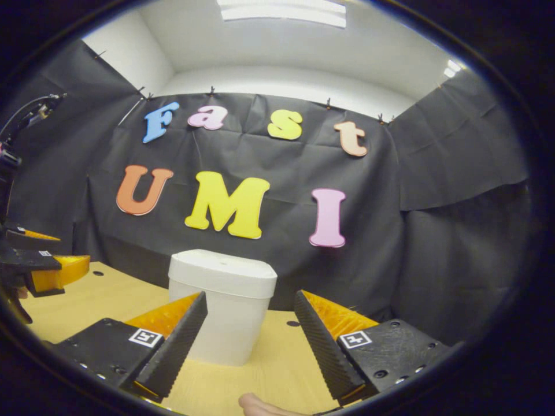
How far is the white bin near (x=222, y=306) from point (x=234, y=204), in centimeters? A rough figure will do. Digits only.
59
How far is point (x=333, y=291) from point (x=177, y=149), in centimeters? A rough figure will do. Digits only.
113
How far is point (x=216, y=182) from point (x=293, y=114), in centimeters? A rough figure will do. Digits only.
65
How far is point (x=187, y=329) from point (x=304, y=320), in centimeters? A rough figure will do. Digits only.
8
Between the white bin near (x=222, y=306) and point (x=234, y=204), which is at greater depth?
point (x=234, y=204)
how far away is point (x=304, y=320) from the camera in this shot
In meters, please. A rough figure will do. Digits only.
0.12
